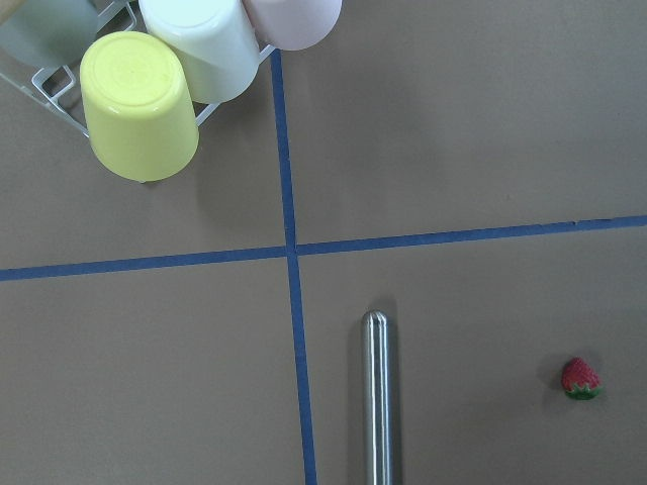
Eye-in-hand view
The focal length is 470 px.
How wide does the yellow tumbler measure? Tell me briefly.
0.064 meters or so.
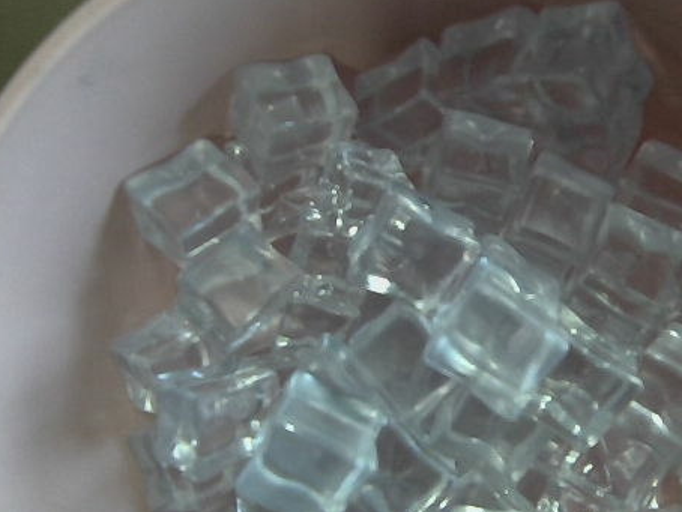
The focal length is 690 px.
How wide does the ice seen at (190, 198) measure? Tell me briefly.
0.029 meters or so.
